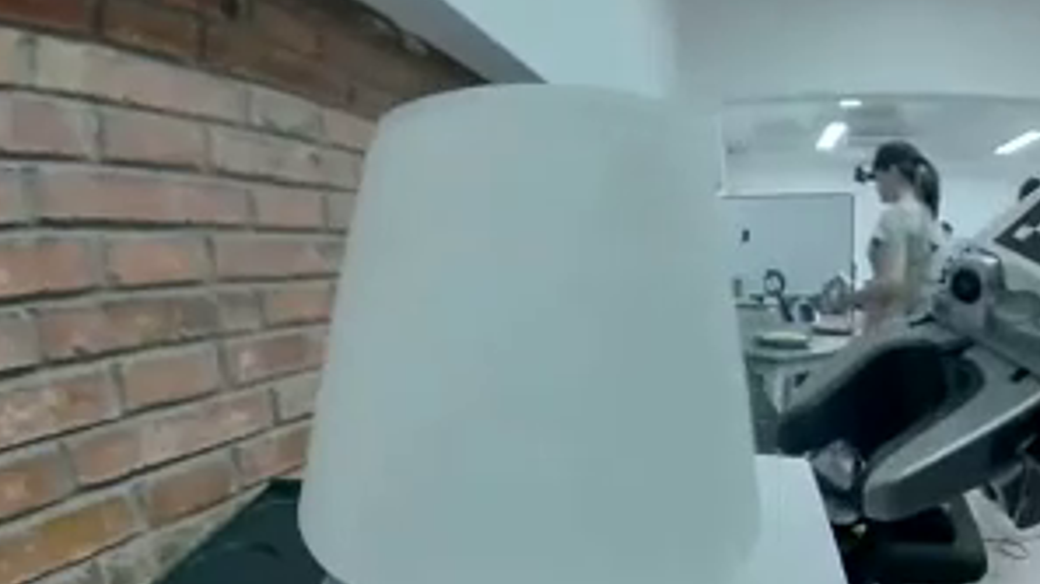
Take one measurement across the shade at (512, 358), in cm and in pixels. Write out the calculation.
True span ≈ 15.5 cm
Edges: (330, 358), (740, 358)
Span in pixels = 740 - 330 = 410 px
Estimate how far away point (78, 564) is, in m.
0.399
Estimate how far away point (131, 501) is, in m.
0.452
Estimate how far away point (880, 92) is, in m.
2.580
